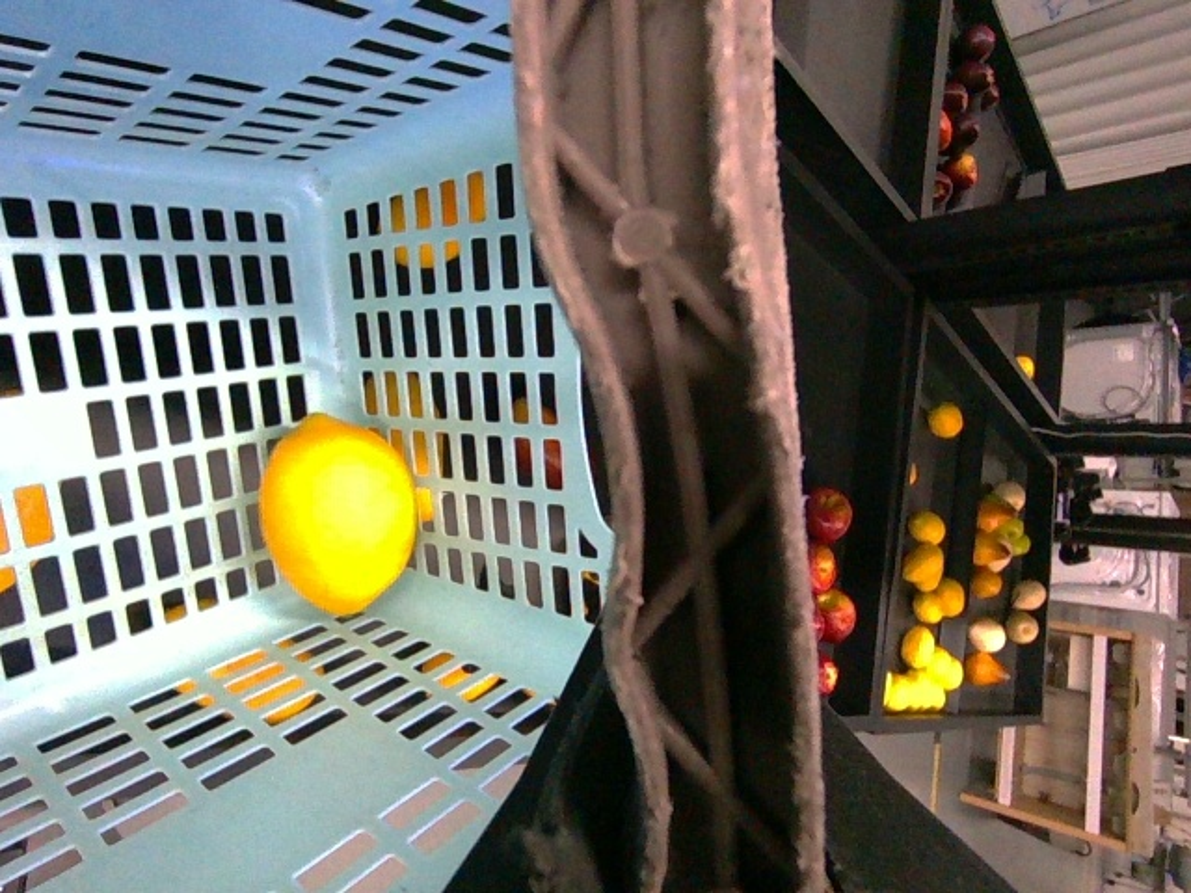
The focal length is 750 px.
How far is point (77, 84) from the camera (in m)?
0.20
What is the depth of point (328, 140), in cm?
28.0
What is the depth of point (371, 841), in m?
0.22
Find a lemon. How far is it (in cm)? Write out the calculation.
Location: (337, 516)
Endpoints: (273, 446), (401, 574)
Apparent size = √((401 - 273)² + (574 - 446)²) = 181 px
Actual size ≈ 7.7 cm
Depth = focal length · actual size / apparent size = 750 · 7.7 / 181 = 31.9 cm
